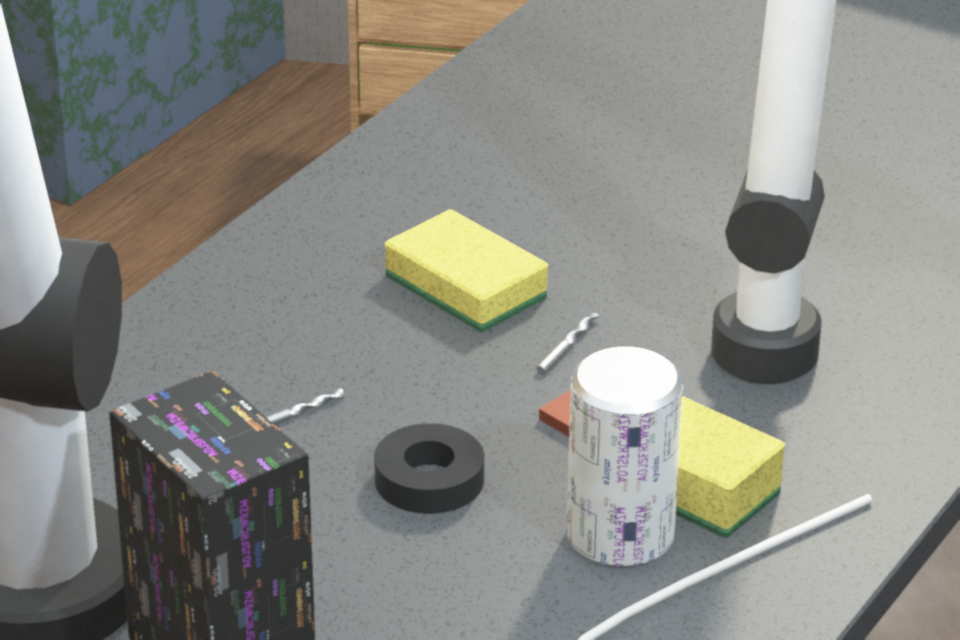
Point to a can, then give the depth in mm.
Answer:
[623,456], 1609 mm

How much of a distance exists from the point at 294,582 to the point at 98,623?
139 millimetres

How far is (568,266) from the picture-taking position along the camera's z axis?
193.9 cm

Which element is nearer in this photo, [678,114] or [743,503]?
[743,503]

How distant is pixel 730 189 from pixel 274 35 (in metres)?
2.129

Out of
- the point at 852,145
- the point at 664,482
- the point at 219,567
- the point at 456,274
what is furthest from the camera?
the point at 852,145

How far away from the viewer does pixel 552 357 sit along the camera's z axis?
1833 mm

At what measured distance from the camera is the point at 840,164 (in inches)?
80.99

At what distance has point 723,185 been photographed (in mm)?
2031

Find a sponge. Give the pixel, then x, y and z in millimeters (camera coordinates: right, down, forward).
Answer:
(466, 270), at (-9, -34, 1880)

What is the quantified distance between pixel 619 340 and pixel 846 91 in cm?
39.6

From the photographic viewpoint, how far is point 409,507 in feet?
5.589

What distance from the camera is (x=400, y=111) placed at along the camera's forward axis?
2120 millimetres

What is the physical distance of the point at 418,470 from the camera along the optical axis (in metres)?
1.709

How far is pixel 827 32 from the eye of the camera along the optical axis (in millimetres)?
1694

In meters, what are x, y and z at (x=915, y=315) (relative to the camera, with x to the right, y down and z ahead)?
(0.300, -0.003, 1.890)

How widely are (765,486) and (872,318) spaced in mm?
233

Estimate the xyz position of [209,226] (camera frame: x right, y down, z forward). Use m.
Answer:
(-0.367, -0.127, 3.728)
